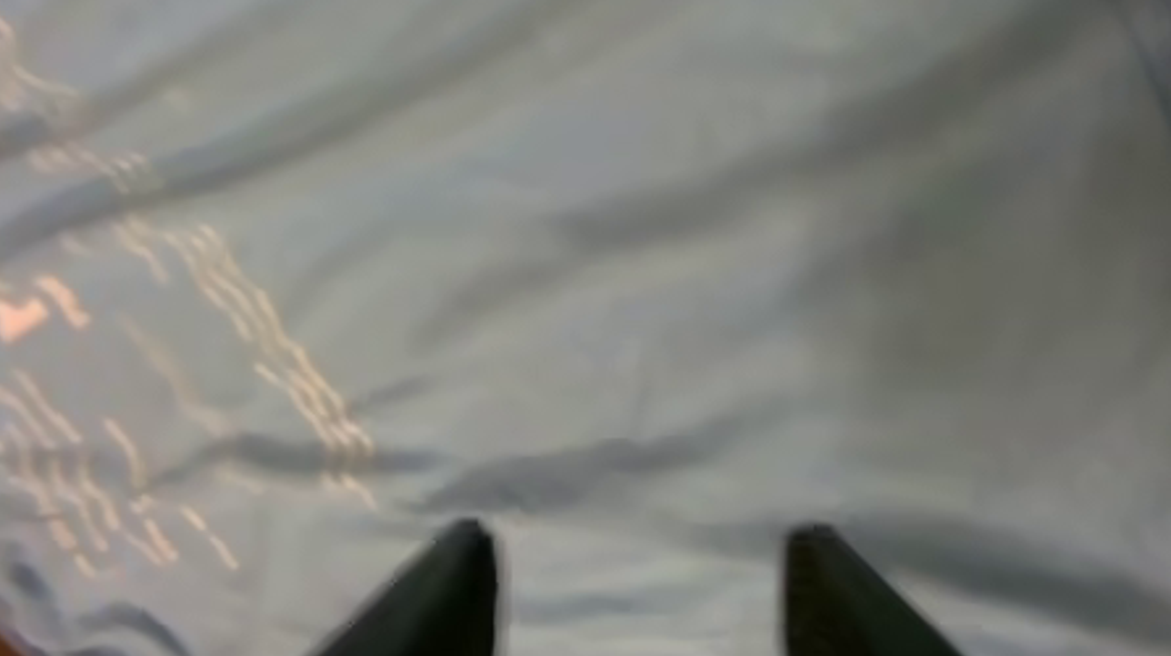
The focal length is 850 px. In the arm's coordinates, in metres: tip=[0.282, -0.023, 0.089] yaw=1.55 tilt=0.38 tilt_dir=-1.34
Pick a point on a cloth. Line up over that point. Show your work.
Cloth: at (641, 169)
Going straight down, the gripper lands at: (816, 197)
Gap right in the picture ~ -0.039 m
Gap up in the picture ~ 0.000 m
Picture right, in the arm's axes = (cos(yaw), sin(yaw)) = (cos(1.55), sin(1.55)) = (0.021, 1.000)
Picture up, in the arm's axes = (-sin(yaw), cos(yaw)) = (-1.000, 0.021)
Move = gap right * picture right + gap up * picture up = -0.039 * (0.021, 1.000) + 0.000 * (-1.000, 0.021) = (-0.001, -0.039) m
Target = tip + move = (0.282, -0.023) + (-0.001, -0.039) = (0.281, -0.062) m
Distance to move = sqrt((-0.001)**2 + (-0.039)**2) = 0.039 m
Lined up to begin with (within 0.02 m)? 0.039 >= 0.02, so no
